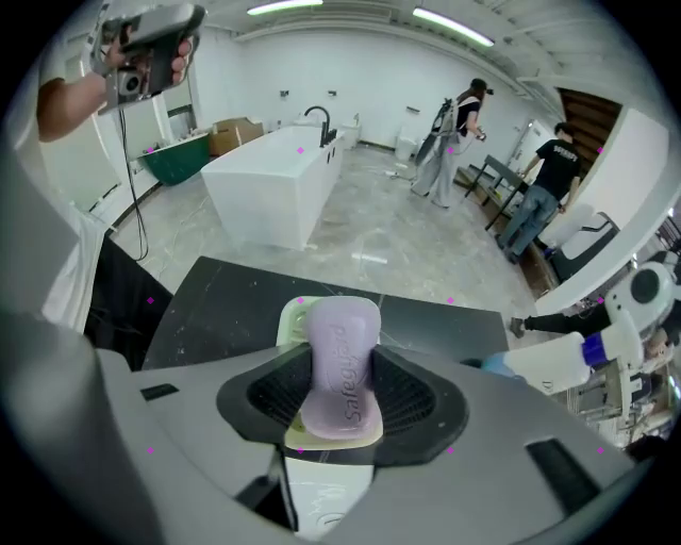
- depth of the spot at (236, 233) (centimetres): 116.9
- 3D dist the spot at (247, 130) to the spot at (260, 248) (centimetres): 272.3
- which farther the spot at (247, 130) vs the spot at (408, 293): spot at (247, 130)
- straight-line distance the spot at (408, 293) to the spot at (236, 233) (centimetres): 143.3
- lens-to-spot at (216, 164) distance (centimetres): 83.8
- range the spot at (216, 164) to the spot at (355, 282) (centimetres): 131.3
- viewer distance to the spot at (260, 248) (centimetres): 119.2
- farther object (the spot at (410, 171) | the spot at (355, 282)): spot at (410, 171)
